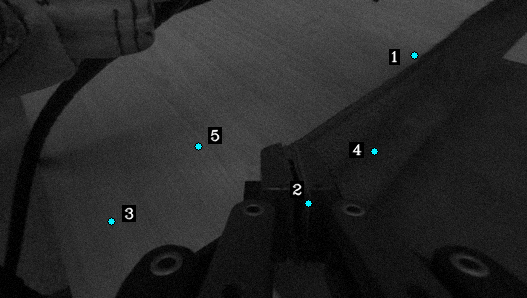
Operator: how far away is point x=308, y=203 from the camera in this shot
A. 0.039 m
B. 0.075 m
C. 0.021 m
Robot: B
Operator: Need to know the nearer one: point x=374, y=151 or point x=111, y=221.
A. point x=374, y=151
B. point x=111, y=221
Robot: A
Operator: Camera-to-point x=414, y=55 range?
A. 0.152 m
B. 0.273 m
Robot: B
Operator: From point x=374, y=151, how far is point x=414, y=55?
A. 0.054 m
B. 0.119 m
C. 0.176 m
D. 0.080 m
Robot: C
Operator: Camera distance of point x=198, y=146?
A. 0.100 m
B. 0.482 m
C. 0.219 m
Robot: C
